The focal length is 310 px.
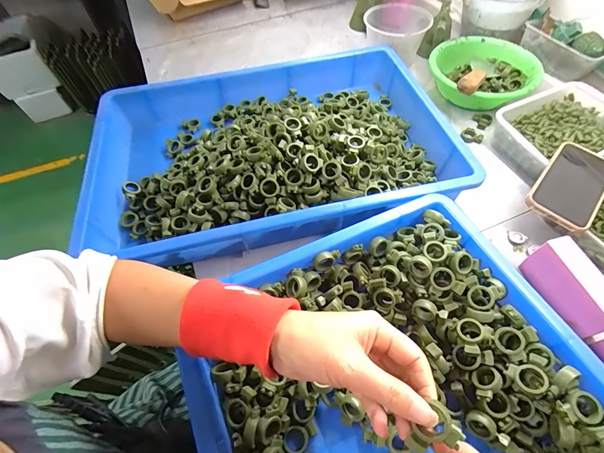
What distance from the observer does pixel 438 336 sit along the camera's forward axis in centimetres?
35.8

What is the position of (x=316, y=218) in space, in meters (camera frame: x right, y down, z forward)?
(0.020, -0.011, 0.405)

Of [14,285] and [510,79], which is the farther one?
[510,79]

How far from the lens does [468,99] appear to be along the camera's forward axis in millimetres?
565

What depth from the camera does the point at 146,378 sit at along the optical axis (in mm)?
475

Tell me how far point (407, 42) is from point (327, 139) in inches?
15.35

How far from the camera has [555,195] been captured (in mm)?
418

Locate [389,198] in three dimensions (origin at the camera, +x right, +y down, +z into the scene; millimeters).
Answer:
(118, -38, 412)

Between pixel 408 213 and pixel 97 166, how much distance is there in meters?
0.45

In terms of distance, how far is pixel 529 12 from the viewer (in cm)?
66.0

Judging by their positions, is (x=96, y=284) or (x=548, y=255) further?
(x=548, y=255)

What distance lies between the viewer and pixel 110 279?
297mm

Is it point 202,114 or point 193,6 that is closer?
point 202,114

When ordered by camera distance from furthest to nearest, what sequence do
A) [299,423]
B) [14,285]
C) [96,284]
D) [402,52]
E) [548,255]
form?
[402,52] → [548,255] → [299,423] → [96,284] → [14,285]

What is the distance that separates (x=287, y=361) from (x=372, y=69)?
0.60 meters

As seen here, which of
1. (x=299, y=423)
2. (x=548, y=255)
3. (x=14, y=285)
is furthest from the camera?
(x=548, y=255)

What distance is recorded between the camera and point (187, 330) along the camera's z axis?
26.8 centimetres

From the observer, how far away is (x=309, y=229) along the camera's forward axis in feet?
1.46

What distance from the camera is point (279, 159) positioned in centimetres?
44.3

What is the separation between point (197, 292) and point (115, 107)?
49.3cm

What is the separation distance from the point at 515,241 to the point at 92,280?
0.54 m

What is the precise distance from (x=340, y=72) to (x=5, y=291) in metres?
0.62

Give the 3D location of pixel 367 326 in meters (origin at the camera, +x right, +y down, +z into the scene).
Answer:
(0.053, 0.082, 0.249)
